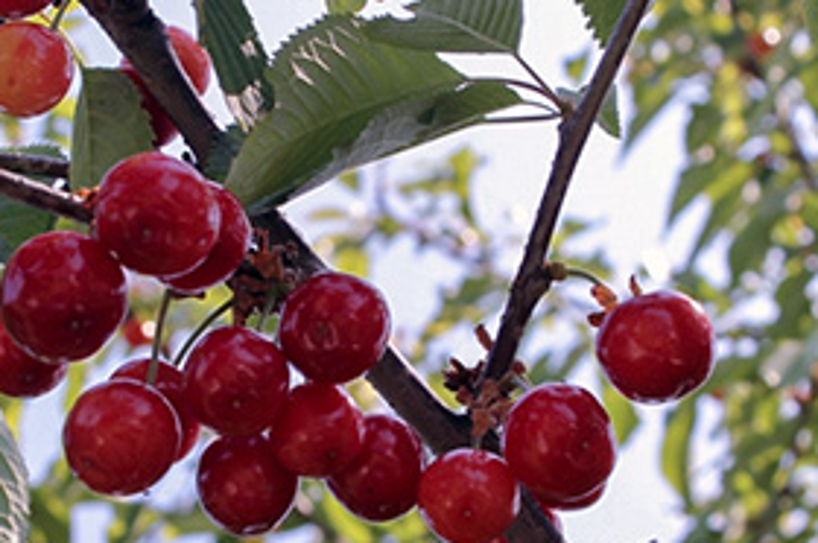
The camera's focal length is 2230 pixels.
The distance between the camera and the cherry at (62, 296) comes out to 37 cm.
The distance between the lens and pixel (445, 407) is 42 cm.
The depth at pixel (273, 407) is 39 cm.
